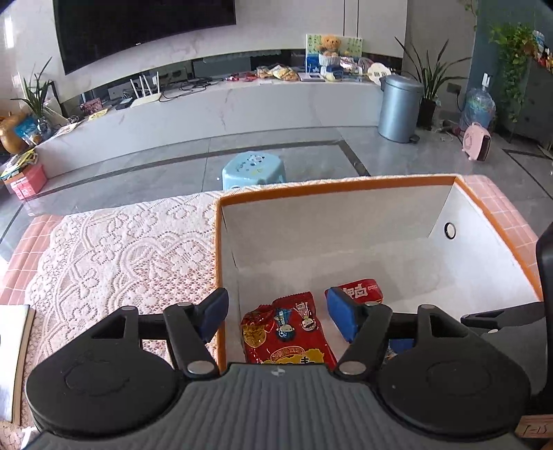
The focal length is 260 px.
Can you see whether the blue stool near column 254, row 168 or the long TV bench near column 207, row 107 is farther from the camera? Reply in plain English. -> That's the long TV bench.
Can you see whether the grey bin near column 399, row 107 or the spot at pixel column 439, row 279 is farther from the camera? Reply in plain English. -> That's the grey bin near column 399, row 107.
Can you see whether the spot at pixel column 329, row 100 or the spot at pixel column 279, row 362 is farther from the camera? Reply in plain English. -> That's the spot at pixel column 329, row 100.
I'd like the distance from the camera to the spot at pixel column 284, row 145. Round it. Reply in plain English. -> I'd say 1.4 m.
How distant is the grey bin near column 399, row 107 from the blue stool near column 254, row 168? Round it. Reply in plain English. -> About 1.0 m.
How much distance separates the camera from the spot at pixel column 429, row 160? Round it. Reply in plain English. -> About 1.3 m.
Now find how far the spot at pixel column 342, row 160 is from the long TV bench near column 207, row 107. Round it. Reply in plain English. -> Close to 0.8 m.
